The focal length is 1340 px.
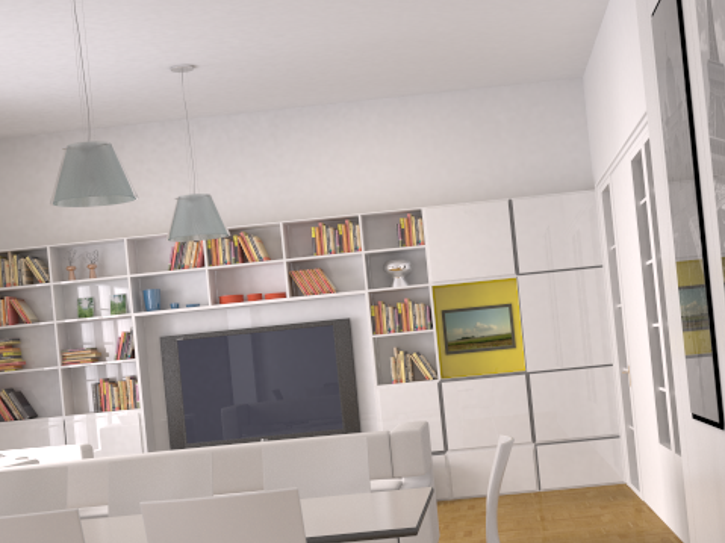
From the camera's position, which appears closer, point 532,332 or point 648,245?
point 648,245

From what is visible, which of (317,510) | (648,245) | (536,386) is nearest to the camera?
(317,510)

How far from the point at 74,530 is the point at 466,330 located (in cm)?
772

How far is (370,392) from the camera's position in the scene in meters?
11.6

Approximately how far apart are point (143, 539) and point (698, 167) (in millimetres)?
2471

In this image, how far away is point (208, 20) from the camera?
866 cm

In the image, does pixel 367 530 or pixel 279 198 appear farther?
pixel 279 198

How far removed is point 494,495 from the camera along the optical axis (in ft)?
15.5

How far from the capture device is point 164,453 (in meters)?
7.59

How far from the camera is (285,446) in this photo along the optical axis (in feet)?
19.8

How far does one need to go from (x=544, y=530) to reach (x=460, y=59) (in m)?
3.77

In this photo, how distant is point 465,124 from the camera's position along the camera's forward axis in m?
11.7

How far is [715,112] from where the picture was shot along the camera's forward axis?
177 inches

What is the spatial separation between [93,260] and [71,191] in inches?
192

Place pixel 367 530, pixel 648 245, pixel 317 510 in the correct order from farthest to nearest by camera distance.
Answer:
pixel 648 245, pixel 317 510, pixel 367 530

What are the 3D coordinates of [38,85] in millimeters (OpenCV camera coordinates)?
(-2376, -1365, 10112)

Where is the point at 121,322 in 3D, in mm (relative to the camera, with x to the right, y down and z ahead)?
(-2090, 453, 11839)

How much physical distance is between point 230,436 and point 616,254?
3764mm

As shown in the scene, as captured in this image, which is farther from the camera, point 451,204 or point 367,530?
point 451,204

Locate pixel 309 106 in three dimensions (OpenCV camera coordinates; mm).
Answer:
(-457, -1440, 11865)

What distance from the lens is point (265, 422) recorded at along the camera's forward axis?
11.6 meters

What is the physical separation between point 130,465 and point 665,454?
3.67 m

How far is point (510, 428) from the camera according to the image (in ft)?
36.6
